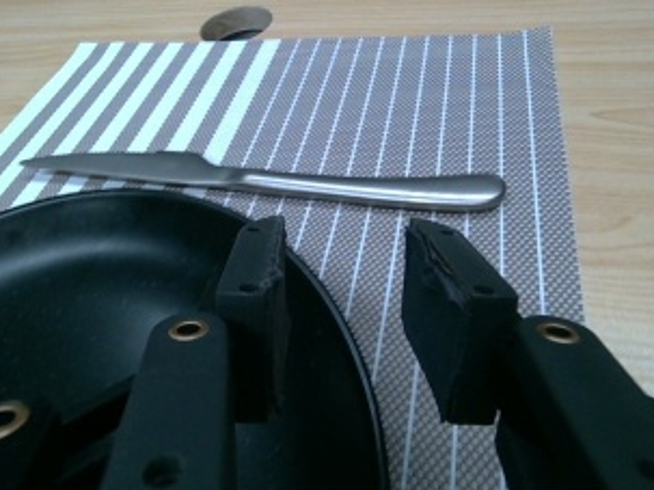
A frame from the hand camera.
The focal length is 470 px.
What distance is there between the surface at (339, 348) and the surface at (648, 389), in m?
0.091 metres.
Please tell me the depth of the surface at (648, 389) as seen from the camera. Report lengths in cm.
13.9 centimetres.
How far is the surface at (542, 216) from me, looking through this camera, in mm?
182 millimetres.
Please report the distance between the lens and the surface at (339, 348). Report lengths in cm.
13.0 centimetres.
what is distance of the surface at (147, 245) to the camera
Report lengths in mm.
174 millimetres.
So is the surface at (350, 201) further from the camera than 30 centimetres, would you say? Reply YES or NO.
NO.
